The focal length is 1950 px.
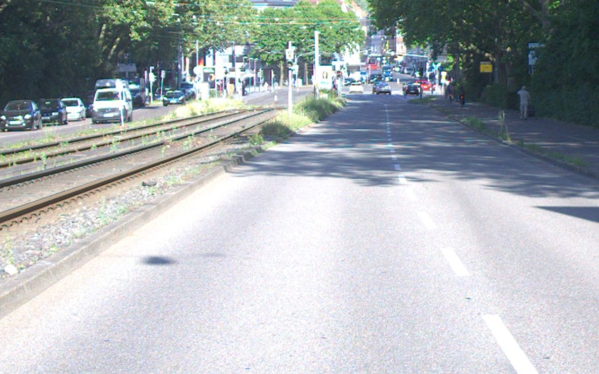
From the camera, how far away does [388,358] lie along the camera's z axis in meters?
11.3

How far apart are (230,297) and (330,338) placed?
2323 millimetres

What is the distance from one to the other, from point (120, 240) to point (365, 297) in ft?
16.7

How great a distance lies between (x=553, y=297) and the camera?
14.6m

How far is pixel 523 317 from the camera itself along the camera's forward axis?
43.8ft

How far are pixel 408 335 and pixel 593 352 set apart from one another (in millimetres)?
1316

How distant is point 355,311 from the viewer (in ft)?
44.7

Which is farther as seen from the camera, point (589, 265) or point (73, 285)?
point (589, 265)

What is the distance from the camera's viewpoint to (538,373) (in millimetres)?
10748

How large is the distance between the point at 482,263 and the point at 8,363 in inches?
285

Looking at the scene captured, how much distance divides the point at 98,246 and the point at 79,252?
118 centimetres

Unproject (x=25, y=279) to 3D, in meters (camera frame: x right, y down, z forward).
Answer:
(-1.97, 0.66, 14.18)

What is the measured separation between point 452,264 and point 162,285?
3112 millimetres

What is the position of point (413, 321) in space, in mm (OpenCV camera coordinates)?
(762, 896, 13059)

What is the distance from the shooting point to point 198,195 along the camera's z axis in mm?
27558

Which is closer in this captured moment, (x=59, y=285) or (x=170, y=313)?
(x=170, y=313)

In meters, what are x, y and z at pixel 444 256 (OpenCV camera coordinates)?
(1.35, 0.64, 18.19)

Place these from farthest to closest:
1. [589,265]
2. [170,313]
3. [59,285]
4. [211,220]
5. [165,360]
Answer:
[211,220], [589,265], [59,285], [170,313], [165,360]

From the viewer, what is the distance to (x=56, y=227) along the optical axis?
796 inches

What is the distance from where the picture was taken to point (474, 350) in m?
11.6

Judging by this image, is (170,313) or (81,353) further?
(170,313)

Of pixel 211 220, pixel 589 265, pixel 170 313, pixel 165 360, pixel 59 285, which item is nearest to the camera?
pixel 165 360

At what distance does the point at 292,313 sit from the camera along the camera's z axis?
13470 mm
